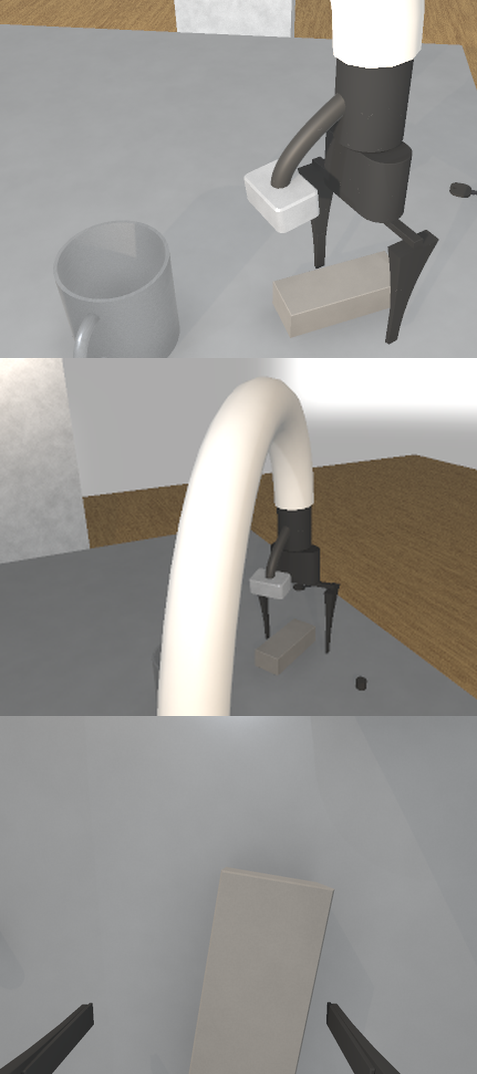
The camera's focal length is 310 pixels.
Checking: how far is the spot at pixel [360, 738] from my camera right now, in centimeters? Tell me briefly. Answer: Estimated at 13.4 cm.
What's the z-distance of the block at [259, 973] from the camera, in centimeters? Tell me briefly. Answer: Roughly 11.7 cm.
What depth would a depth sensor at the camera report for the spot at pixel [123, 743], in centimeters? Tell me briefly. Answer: About 13.6 cm from the camera.
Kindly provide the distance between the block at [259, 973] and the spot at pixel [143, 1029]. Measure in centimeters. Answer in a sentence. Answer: They're about 7.6 cm apart.
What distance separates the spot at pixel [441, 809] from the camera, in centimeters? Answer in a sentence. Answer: The camera is 13.7 cm from the spot at pixel [441, 809].
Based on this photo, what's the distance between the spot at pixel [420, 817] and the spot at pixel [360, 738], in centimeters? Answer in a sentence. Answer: It comes to 4.4 cm.
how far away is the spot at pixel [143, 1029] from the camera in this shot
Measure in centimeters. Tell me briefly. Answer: 15.3 cm from the camera.
